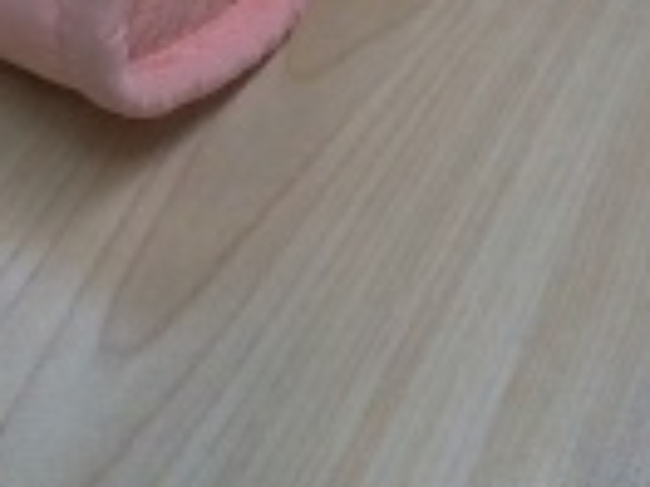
Query: The spot at pixel column 593, row 100 is less than 40 cm from camera, true?
Result: Yep.
Query: Please determine how far apart the spot at pixel column 598, row 81 and the spot at pixel column 396, row 2 are. Measure in centimeters. Roughly is fine.
Result: 4
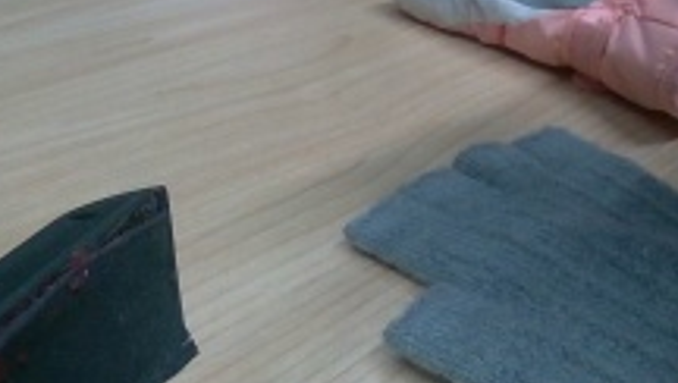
Query: The spot at pixel column 428, row 221 is less than 50 cm from camera, true?
Result: Yep.
Query: Please determine how far apart the spot at pixel column 67, row 98 and the spot at pixel column 428, row 221 are. Measure in centimeters. Roughly is fine.
Result: 17
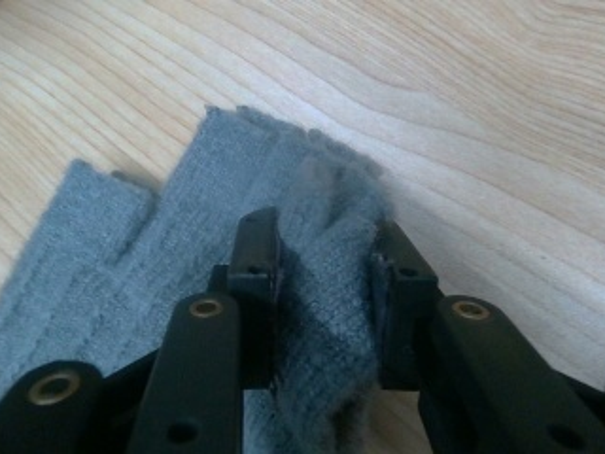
Query: The spot at pixel column 241, row 127 is less than 20 cm from camera, true?
Result: Yep.
Query: Please determine how far apart the spot at pixel column 199, row 21 and the spot at pixel column 464, row 59 are. Measure in centimeters. Roughly is fine.
Result: 9
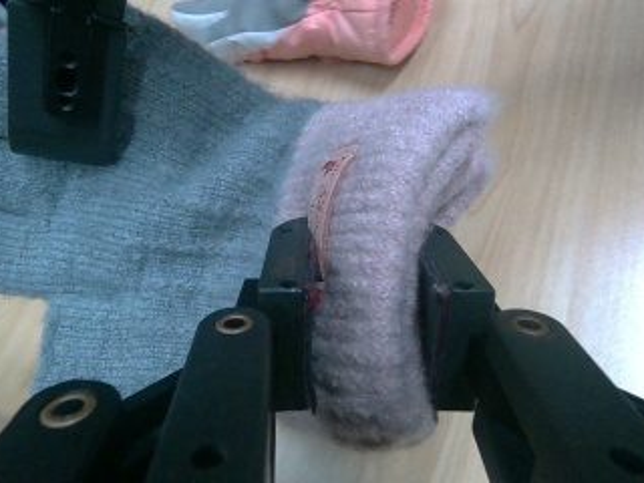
Query: The spot at pixel column 510, row 101 is less than 53 cm from camera, true?
Result: Yep.
Query: Please determine how far apart the spot at pixel column 510, row 101 and the spot at pixel column 413, row 300 are. Measure in centimeters. Roughly is fine.
Result: 19
